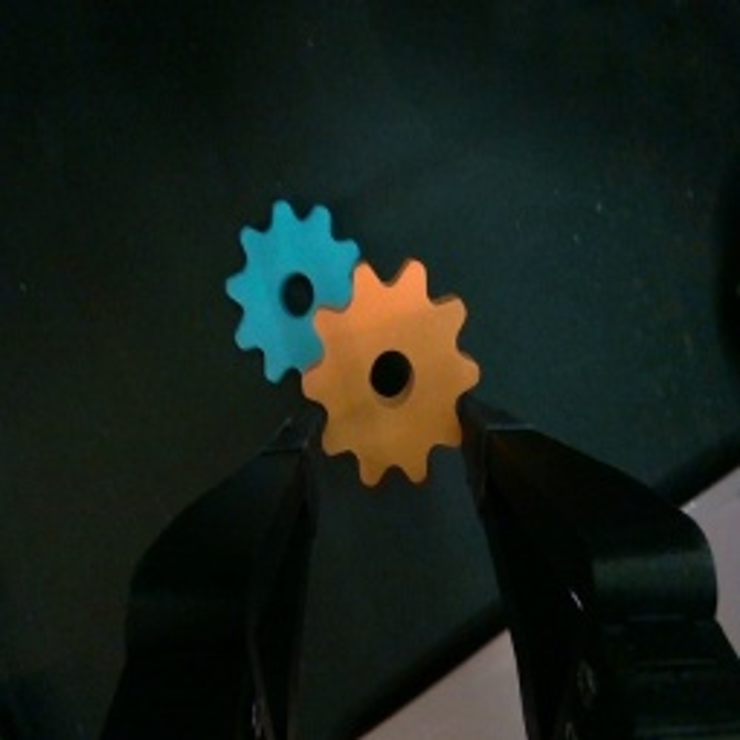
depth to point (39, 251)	18.1 centimetres
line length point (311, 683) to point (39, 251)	17.3 centimetres
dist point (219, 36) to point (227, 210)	5.0 centimetres
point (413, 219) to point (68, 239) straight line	13.8 centimetres
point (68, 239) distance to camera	18.1 centimetres
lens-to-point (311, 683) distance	19.1 centimetres
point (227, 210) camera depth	18.0 centimetres
